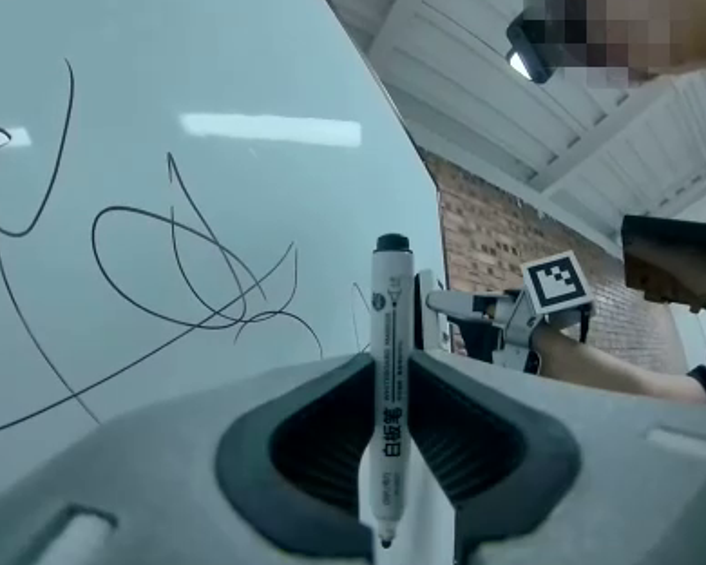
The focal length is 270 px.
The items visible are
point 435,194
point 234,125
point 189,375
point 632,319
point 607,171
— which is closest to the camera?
point 189,375

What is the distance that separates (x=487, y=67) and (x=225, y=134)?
1.670 meters

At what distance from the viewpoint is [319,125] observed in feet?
0.795

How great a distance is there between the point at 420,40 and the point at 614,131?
56.91 inches

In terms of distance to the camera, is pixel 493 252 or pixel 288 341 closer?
pixel 288 341

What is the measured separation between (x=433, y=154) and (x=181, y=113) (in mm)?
1586

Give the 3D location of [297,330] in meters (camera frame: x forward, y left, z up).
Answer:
(0.182, 0.036, -0.032)

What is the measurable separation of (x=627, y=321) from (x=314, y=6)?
2845 mm

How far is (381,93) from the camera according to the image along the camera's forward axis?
0.431 metres

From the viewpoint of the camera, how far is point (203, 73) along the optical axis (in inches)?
5.29

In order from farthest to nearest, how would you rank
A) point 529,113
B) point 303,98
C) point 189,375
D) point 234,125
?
point 529,113 → point 303,98 → point 234,125 → point 189,375

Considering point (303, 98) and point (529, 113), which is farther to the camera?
point (529, 113)

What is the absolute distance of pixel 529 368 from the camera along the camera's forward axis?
265 millimetres

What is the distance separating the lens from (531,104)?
4.063 ft

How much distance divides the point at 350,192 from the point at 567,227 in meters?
2.311

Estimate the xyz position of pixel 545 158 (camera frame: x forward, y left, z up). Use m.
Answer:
(1.568, -1.420, 0.879)

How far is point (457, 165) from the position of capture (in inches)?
58.70

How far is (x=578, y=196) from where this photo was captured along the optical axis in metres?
1.763

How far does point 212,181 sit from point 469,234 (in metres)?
1.352

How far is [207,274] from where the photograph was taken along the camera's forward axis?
135 mm

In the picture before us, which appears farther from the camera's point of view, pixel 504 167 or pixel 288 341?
pixel 504 167

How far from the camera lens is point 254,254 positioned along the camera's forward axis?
6.36 inches

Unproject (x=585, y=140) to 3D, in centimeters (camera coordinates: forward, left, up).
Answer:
(133.1, -163.4, 94.8)
